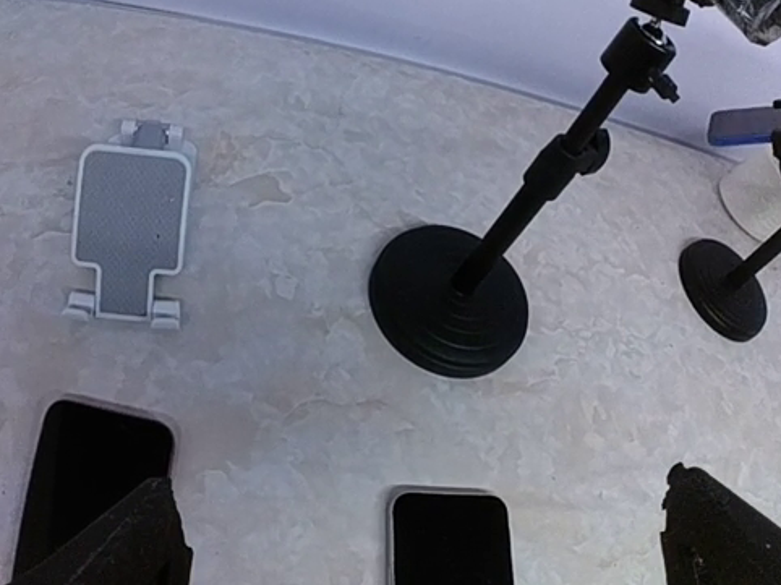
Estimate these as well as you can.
Prompt: Fingertips: closer than 0.59 m to the blue-grey phone?
Response: yep

